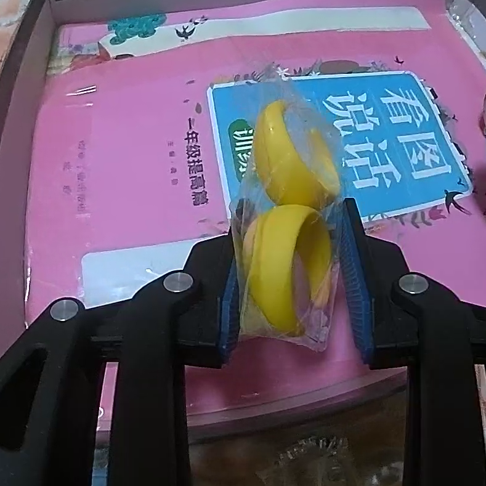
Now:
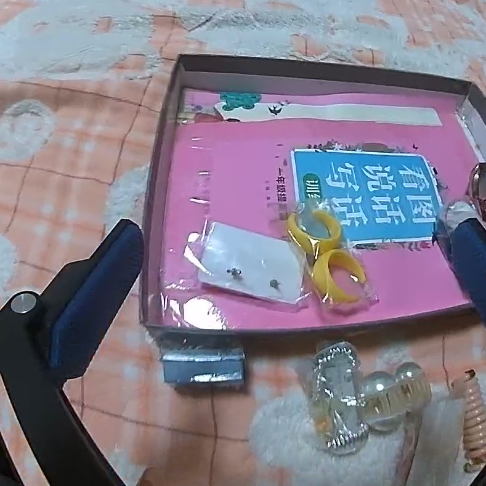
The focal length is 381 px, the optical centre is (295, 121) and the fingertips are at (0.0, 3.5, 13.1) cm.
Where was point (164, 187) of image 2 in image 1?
[19, 178]
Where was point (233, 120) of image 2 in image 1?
[124, 56]
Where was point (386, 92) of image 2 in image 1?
out of view
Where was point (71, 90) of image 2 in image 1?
out of view
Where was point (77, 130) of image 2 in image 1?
out of view
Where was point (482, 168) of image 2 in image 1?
out of view
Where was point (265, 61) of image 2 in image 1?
out of view
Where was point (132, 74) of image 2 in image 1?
out of view
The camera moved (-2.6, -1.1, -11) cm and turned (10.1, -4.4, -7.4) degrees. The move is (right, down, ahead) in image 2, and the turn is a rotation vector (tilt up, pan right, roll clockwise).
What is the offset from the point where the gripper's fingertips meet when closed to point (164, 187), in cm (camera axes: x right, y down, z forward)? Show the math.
Match in image 1: (19, 178)
Lens distortion: too large to triangulate
Depth by eye ≈ 25.1 cm
Right of the camera ≈ -9.1 cm
Down from the camera ≈ 4.6 cm
Offset = (right, down, depth) - fingertips = (-9.1, 4.6, 25.1) - (0.0, 3.5, 13.1) = (-9.1, 1.1, 12.0) cm
If I closed now, would that point be between the fingertips? no
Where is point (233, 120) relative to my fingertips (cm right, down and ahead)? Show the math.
Match in image 1: (124, 56)
Lens distortion: too large to triangulate
Depth by eye ≈ 31.9 cm
Right of the camera = (x - centre x) · depth / focal length = (233 - 295) · 31.9 / 381 = -5.2 cm
Down from the camera = (y - centre y) · depth / focal length = (120 - 121) · 31.9 / 381 = -0.1 cm
Offset = (right, down, depth) - fingertips = (-5.2, -0.1, 31.9) - (0.0, 3.5, 13.1) = (-5.2, -3.6, 18.8) cm
If I closed now, would that point be between the fingertips? no
